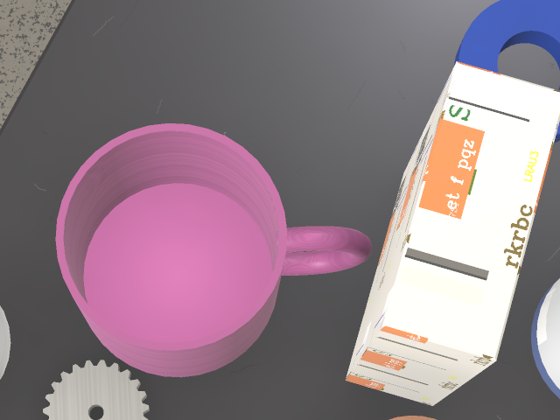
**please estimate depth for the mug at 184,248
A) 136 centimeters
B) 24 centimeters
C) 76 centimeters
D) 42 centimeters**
C)

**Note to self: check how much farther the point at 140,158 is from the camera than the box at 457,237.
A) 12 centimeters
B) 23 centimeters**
A)

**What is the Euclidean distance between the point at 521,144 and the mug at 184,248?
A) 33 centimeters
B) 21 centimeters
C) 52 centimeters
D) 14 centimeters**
B)

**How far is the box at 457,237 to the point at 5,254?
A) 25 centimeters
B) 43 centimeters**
A)

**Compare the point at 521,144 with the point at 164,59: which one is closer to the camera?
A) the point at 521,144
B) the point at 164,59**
A)

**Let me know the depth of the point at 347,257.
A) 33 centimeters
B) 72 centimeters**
B)

